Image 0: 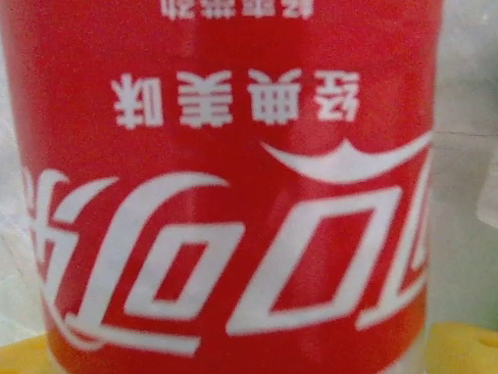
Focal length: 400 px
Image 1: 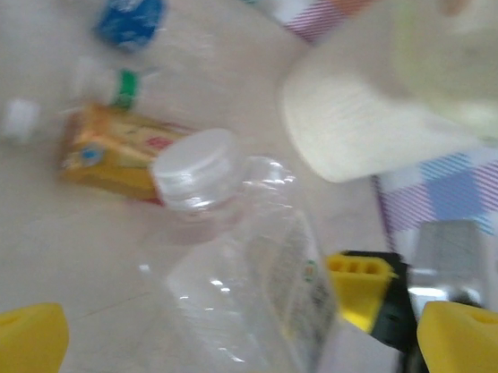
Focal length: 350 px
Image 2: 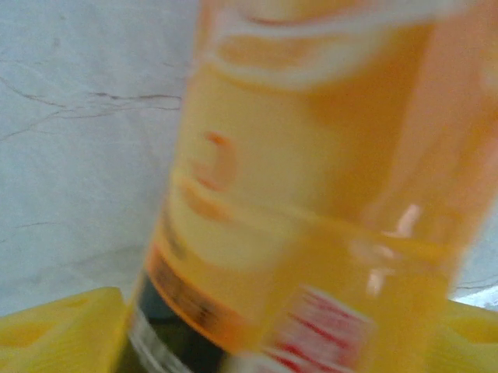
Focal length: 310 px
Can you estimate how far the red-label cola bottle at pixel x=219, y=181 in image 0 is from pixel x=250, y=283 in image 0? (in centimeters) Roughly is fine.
1 centimeter
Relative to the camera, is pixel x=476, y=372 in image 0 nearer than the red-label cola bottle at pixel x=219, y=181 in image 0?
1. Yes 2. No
2
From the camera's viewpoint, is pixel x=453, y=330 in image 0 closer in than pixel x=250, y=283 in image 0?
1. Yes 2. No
2
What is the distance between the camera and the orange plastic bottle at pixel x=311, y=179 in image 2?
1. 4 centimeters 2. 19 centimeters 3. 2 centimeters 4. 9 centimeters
4
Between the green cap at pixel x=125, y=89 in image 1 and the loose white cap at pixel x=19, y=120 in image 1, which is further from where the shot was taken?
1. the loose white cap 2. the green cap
2
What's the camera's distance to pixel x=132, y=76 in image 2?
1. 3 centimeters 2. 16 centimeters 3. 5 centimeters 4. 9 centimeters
4
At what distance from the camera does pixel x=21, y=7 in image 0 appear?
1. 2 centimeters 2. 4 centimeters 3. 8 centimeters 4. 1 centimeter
2
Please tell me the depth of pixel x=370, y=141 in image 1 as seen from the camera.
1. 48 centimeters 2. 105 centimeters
1
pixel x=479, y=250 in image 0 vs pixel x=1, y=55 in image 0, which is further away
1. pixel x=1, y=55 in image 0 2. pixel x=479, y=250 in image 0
2
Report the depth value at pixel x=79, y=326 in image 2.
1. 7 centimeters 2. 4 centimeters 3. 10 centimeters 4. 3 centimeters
1
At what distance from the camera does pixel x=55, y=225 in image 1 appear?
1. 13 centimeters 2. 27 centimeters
2
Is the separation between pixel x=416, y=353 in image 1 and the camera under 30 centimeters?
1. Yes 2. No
1
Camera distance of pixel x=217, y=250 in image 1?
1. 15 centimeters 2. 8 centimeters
1
